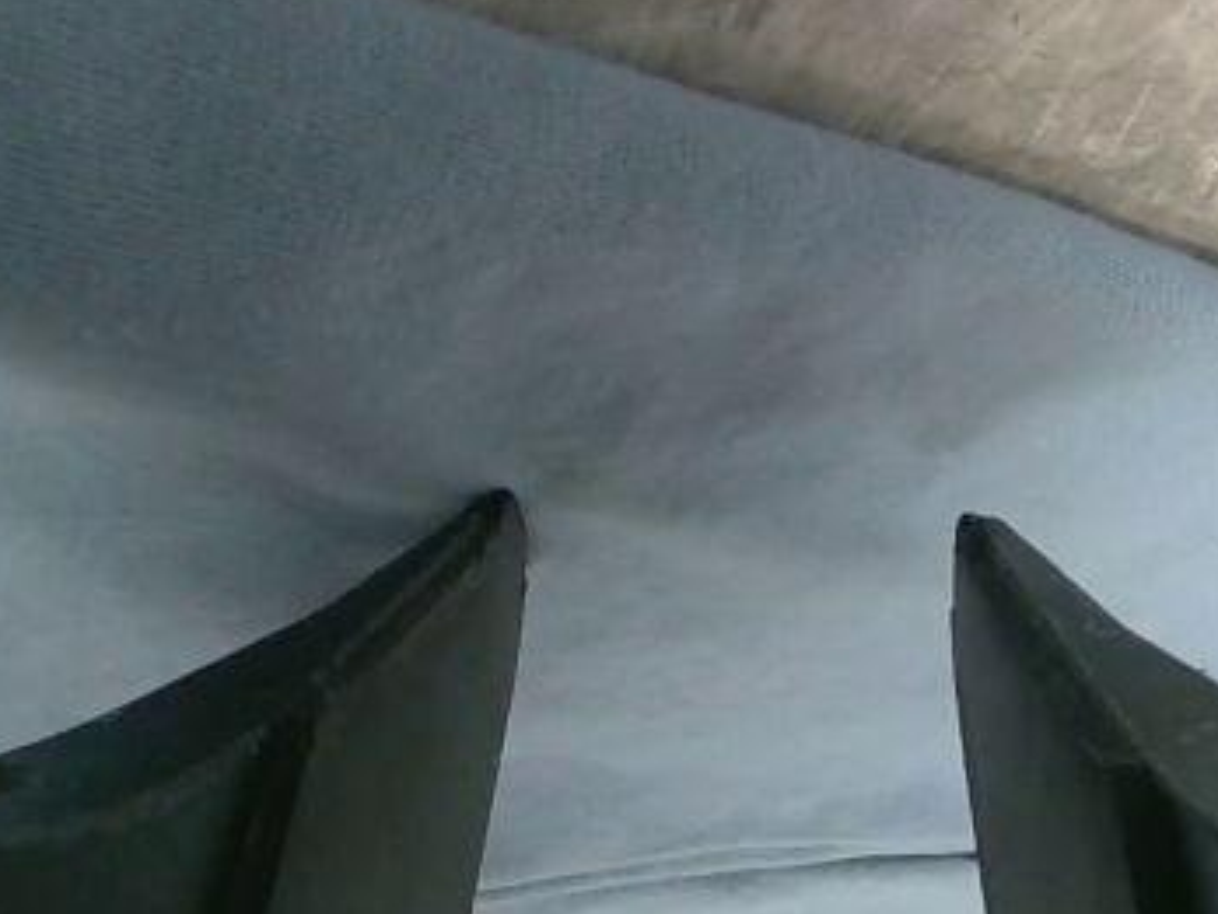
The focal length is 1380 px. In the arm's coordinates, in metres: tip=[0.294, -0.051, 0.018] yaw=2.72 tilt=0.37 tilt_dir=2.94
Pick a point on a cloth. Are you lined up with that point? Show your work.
Cloth: pixel (131, 271)
Where the gripper would land: (708, 477)
Offset right in the image ≈ -0.048 m
Offset up in the image ≈ 0.046 m
Image right, in the arm's axes = (cos(yaw), sin(yaw)) = (cos(2.72), sin(2.72)) = (-0.912, 0.409)
Image up, in the arm's axes = (-sin(yaw), cos(yaw)) = (-0.409, -0.912)
Move = offset right × image right + offset up × image up = -0.048 × (-0.912, 0.409) + 0.046 × (-0.409, -0.912) = (0.025, -0.062) m
Target = tip + move = (0.294, -0.051) + (0.025, -0.062) = (0.319, -0.113) m
Distance to move = √(0.025² + (-0.062)²) = 0.067 m
Lined up (within 0.02 m)? 0.067 ≥ 0.02, so no
